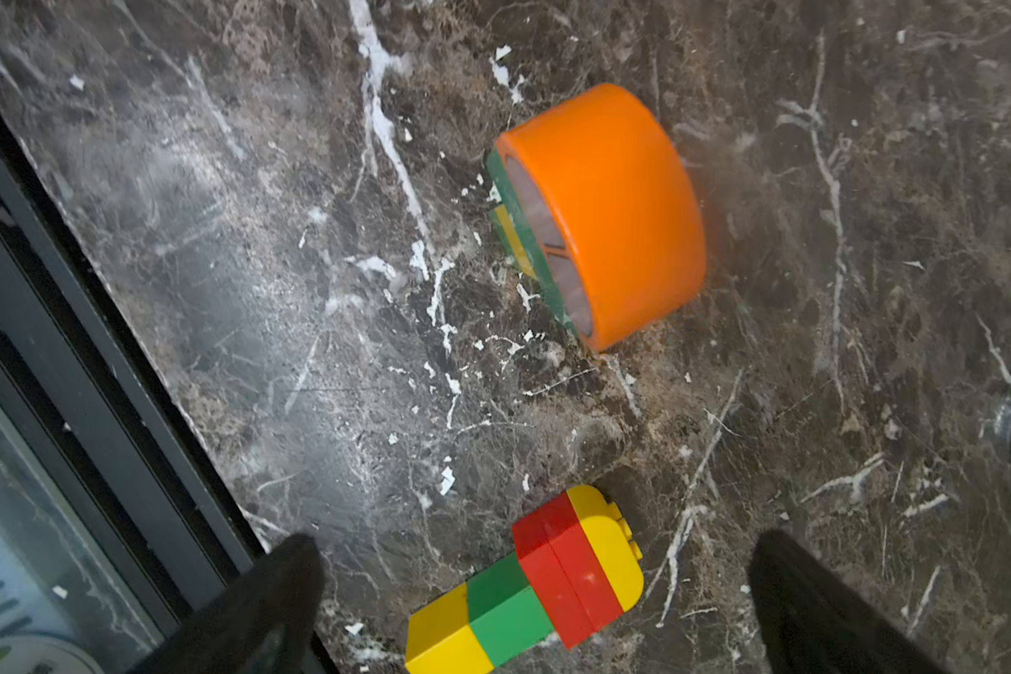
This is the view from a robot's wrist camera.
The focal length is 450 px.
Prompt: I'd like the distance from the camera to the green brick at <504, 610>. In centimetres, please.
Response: I'd estimate 24.6 centimetres.

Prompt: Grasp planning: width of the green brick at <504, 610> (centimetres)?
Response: It's about 3.8 centimetres across.

